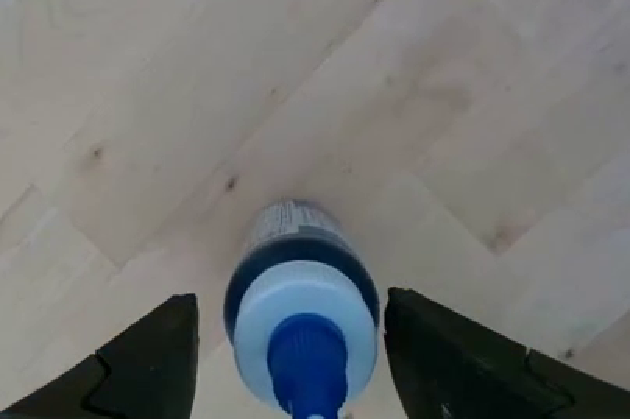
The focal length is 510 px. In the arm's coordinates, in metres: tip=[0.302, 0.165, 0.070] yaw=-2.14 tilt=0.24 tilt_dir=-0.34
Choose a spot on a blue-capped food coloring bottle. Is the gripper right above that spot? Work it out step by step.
Blue-capped food coloring bottle: pixel (301, 327)
Where the gripper would land: (288, 302)
Error right in the picture ~ 0.002 m
Error up in the picture ~ 0.001 m
Picture right, in the arm's axes = (cos(yaw), sin(yaw)) = (cos(-2.14), sin(-2.14)) = (-0.539, -0.842)
Picture up, in the arm's axes = (-sin(yaw), cos(yaw)) = (0.842, -0.539)
Move = error right * picture right + error up * picture up = 0.002 * (-0.539, -0.842) + 0.001 * (0.842, -0.539) = (0.000, -0.002) m
New position = tip + move = (0.302, 0.165) + (0.000, -0.002) = (0.302, 0.163) m
Length of the move = sqrt(0.000**2 + (-0.002)**2) = 0.002 m
Lined up (within 0.02 m)? 0.002 < 0.02, so yes
